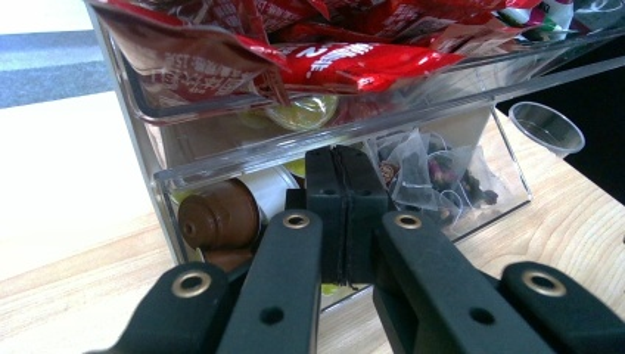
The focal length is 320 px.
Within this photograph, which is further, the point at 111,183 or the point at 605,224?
the point at 605,224

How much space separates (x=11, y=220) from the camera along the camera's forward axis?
0.254m

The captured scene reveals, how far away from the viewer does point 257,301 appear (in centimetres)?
5.4

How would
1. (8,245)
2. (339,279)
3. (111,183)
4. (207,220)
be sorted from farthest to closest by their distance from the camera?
(111,183) → (8,245) → (207,220) → (339,279)

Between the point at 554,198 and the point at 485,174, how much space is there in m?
0.171

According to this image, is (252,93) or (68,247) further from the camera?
(68,247)

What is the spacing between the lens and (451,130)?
282 millimetres

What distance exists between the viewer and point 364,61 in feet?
0.211

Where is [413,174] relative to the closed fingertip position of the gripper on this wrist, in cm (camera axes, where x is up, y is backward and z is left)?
(0.4, -12.8, -6.6)

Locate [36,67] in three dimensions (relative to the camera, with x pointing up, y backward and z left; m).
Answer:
(0.498, -1.436, 1.250)

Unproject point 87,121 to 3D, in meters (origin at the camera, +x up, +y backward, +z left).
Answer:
(0.058, -0.332, 0.236)

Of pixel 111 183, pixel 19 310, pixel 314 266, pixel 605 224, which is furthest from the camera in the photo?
pixel 605 224

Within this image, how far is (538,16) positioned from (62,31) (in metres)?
2.049

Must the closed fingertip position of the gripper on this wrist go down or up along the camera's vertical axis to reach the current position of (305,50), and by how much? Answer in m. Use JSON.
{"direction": "up", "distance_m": 0.031}

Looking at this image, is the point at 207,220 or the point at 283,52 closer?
the point at 283,52

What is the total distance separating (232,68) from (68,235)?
279 millimetres

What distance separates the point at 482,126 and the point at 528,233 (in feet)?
0.472

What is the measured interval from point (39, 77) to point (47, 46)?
0.242 m

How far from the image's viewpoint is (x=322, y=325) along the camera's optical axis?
0.795 ft

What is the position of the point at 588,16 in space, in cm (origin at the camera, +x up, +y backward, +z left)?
(10.7, -21.2, -18.4)

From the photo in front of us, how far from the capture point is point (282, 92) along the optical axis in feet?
0.215

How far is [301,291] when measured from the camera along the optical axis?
2.20 inches

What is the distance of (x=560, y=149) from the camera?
0.290 meters

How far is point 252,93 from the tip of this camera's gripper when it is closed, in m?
0.049

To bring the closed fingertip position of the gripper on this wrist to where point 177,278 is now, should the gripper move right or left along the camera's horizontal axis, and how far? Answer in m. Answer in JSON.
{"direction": "left", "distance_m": 0.036}

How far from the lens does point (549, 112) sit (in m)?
0.318

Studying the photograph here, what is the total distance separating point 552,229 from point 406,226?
0.362 metres
